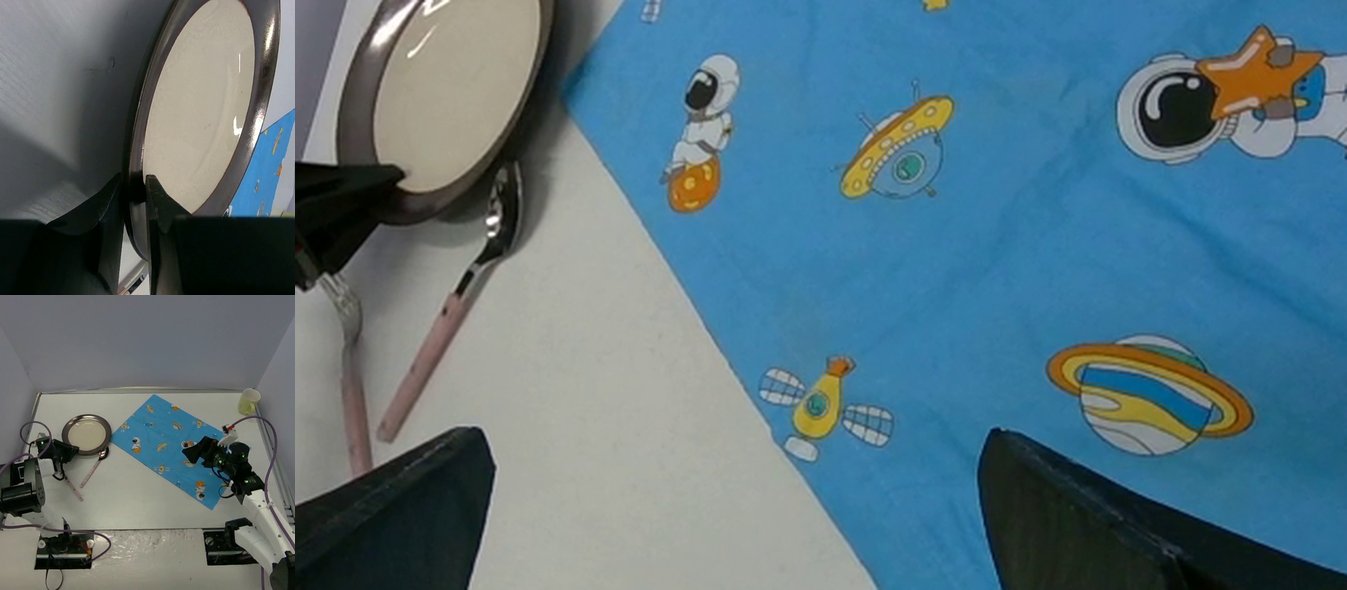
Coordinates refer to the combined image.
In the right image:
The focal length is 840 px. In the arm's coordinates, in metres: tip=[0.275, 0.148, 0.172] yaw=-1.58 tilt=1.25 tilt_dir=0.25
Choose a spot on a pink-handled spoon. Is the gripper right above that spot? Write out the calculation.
Pink-handled spoon: pixel (452, 316)
Going straight down, the gripper lands at: (1055, 512)
Offset right in the picture ~ -0.358 m
Offset up in the picture ~ 0.141 m
Picture right, in the arm's axes = (cos(yaw), sin(yaw)) = (cos(-1.58), sin(-1.58)) = (-0.009, -1.000)
Picture up, in the arm's axes = (-sin(yaw), cos(yaw)) = (1.000, -0.009)
Move = offset right * picture right + offset up * picture up = -0.358 * (-0.009, -1.000) + 0.141 * (1.000, -0.009) = (0.144, 0.357) m
Goal = tip + move = (0.275, 0.148) + (0.144, 0.357) = (0.419, 0.505) m
Length of the move = sqrt(0.144**2 + 0.357**2) = 0.385 m
Lined up (within 0.02 m)? 0.385 >= 0.02, so no
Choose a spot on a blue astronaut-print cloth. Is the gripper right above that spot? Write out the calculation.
Blue astronaut-print cloth: pixel (1014, 204)
Going straight down, the gripper lands at: (1055, 512)
Offset right in the picture ~ -0.002 m
Offset up in the picture ~ 0.112 m
Picture right, in the arm's axes = (cos(yaw), sin(yaw)) = (cos(-1.58), sin(-1.58)) = (-0.009, -1.000)
Picture up, in the arm's axes = (-sin(yaw), cos(yaw)) = (1.000, -0.009)
Move = offset right * picture right + offset up * picture up = -0.002 * (-0.009, -1.000) + 0.112 * (1.000, -0.009) = (0.112, 0.001) m
Goal = tip + move = (0.275, 0.148) + (0.112, 0.001) = (0.387, 0.149) m
Length of the move = sqrt(0.112**2 + 0.001**2) = 0.112 m
Lined up (within 0.02 m)? 0.112 >= 0.02, so no
